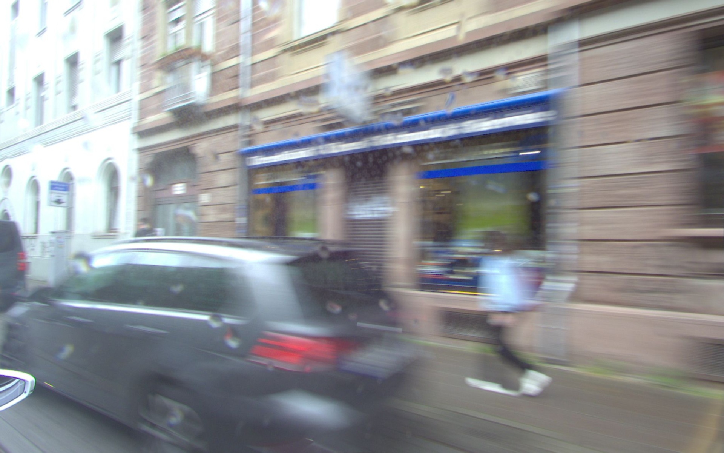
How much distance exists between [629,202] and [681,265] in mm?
777

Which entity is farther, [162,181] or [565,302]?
[162,181]

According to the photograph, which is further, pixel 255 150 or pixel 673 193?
pixel 255 150

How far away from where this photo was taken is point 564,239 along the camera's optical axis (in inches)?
172

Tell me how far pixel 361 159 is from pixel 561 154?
122 inches

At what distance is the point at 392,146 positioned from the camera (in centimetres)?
566

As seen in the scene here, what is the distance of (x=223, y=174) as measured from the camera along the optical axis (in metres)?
7.81

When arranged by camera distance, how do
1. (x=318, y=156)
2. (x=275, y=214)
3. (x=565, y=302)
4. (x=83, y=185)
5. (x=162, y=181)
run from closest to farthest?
(x=565, y=302), (x=318, y=156), (x=275, y=214), (x=162, y=181), (x=83, y=185)

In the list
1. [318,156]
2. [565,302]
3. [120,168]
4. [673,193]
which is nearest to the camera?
[673,193]

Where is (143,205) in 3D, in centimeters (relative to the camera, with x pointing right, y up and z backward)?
(-561, 69, -951)

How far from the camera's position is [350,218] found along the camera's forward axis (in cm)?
651

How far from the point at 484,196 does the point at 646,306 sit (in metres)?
2.48

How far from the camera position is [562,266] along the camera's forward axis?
4.53m

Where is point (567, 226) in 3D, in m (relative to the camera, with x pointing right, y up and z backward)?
(2.39, 0.08, -4.31)

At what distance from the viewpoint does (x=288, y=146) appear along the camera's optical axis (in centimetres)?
680

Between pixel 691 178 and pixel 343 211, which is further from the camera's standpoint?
pixel 343 211

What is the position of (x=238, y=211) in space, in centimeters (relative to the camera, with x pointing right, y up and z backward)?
(-253, 42, -757)

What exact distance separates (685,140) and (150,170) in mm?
10557

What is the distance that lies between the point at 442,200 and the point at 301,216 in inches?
197

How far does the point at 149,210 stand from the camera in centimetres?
960

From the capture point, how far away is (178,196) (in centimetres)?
909

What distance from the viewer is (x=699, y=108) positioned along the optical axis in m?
4.03

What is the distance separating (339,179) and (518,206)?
2.91m
